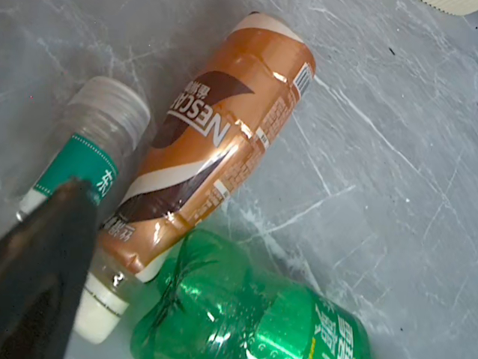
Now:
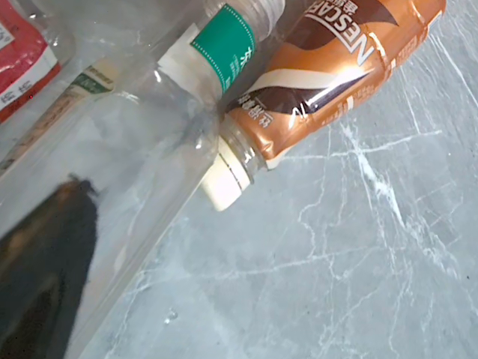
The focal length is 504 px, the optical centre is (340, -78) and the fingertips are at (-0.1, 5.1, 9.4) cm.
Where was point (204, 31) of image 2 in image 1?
[51, 168]
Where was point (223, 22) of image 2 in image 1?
[72, 153]
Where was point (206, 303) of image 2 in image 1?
out of view
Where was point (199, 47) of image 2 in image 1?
[43, 187]
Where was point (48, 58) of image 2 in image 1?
out of view
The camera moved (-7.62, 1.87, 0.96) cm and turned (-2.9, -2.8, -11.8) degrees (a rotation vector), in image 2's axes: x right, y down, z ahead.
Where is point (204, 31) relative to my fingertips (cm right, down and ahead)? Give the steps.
In image 1: (51, 168)
Lens distortion: small
Corrected for the turn = (51, 168) rotated by (2.9, 2.8, 11.8) degrees = (49, 73)
Shift in x = 49 - 204 = -155 px
Pixels from centre = 49 - 340 = -291 px
Depth = (focal length * move right - pixels from centre * move ahead) / shift = (504 * (-7.62) - (-291) * 0.96) / (-155) = (-3840.48 - (-279.36)) / (-155) = -3561.12 / (-155) = 23.0 cm
Right of the camera ~ -6.2 cm
Down from the camera ~ 4.7 cm
From the fingertips = (right, down, depth) - fingertips = (-6.2, 4.7, 23.0) - (-0.1, 5.1, 9.4) = (-6.1, -0.4, 13.6) cm
Would the fingertips close on that exact spot? no
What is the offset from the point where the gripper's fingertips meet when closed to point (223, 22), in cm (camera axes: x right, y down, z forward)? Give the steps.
In image 1: (72, 153)
Lens distortion: small
Corrected for the turn = (72, 153) rotated by (2.9, 2.8, 11.8) degrees = (70, 63)
Shift in x = 70 - 223 = -153 px
Pixels from centre = 70 - 340 = -270 px
Depth = (focal length * move right - pixels from centre * move ahead) / shift = (504 * (-7.62) - (-270) * 0.96) / (-153) = (-3840.48 - (-259.2)) / (-153) = -3581.28 / (-153) = 23.4 cm
Right of the camera ~ -5.4 cm
Down from the camera ~ 4.4 cm
From the fingertips = (right, down, depth) - fingertips = (-5.4, 4.4, 23.4) - (-0.1, 5.1, 9.4) = (-5.3, -0.7, 14.0) cm
Would the fingertips close on that exact spot? no
